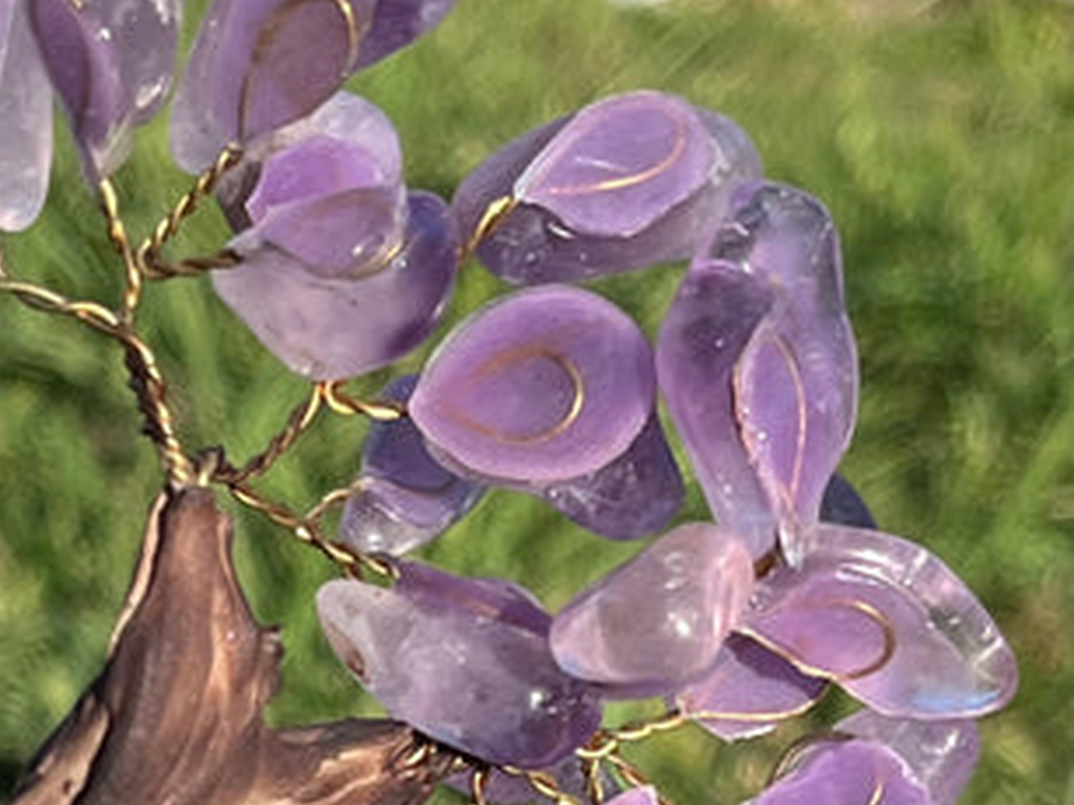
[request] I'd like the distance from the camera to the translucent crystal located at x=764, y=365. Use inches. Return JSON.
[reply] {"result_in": 10.9}
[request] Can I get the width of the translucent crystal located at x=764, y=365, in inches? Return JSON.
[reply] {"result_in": 0.5}
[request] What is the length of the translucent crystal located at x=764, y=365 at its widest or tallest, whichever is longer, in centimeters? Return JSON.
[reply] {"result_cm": 2.5}
